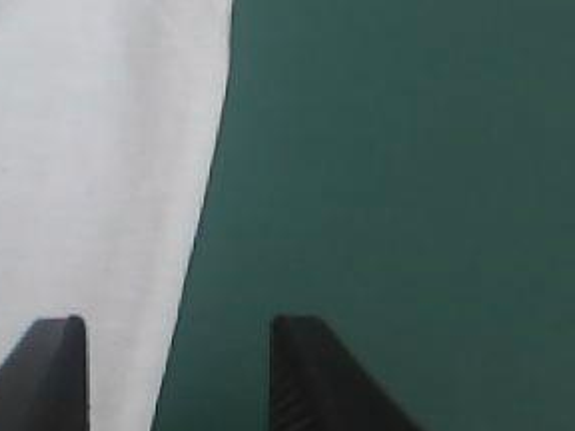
**What distance is the surface at (82, 358) from the camera at?
A. 63 mm B. 110 mm**
B. 110 mm

**How far is the surface at (394, 304) from me, looking through this camera?
A. 573 mm B. 130 mm C. 1201 mm D. 273 mm**
D. 273 mm

**Please report the distance between the lens and the surface at (418, 288).
A. 1181 mm B. 275 mm C. 570 mm D. 132 mm**
B. 275 mm

**camera to the surface at (254, 120) distance pls
A. 2134 mm B. 282 mm C. 553 mm D. 1087 mm**
B. 282 mm

**Would you say the surface at (244, 58) sits under 700 mm away from the camera?
A. No B. Yes**
B. Yes

**i need the depth for the surface at (226, 218)
A. 131 mm B. 275 mm**
B. 275 mm

**How far away from the viewer does the surface at (214, 398) sit?
A. 155 mm B. 264 mm**
B. 264 mm

**Roughly how far is the surface at (418, 288) from the surface at (214, 398) in the actual scene?
A. 41 mm B. 62 mm C. 93 mm D. 140 mm**
B. 62 mm

